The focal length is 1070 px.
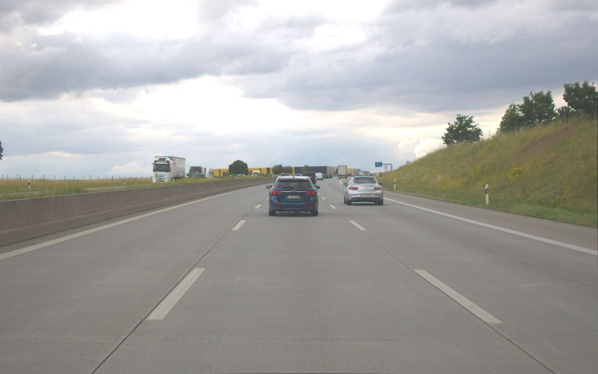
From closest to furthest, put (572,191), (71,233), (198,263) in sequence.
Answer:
1. (198,263)
2. (71,233)
3. (572,191)

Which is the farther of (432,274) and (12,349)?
(432,274)

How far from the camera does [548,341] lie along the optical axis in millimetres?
9646

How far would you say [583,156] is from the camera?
60.4 m

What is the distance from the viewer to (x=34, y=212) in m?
24.2

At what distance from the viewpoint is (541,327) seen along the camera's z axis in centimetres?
1057

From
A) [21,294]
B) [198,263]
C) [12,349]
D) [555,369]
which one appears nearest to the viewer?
[555,369]

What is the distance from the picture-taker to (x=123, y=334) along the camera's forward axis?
33.0 feet

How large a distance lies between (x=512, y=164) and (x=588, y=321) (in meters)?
68.3

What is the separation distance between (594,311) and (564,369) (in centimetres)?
364

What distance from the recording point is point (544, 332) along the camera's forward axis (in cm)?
1021

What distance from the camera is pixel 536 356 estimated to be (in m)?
8.89

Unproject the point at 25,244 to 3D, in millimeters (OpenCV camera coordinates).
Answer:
(-5659, 1273, 22253)

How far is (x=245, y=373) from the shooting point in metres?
8.16

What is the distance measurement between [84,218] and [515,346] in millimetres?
21569

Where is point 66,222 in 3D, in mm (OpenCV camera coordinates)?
(-5877, 1007, 27238)

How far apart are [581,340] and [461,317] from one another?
175 cm

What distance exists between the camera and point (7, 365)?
27.5 ft

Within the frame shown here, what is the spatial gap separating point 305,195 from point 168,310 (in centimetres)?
2450

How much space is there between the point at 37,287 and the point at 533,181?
168 ft

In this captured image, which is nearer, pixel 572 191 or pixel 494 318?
pixel 494 318

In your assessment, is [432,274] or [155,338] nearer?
[155,338]

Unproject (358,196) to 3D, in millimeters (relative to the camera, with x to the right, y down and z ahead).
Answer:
(2929, 651, 50914)
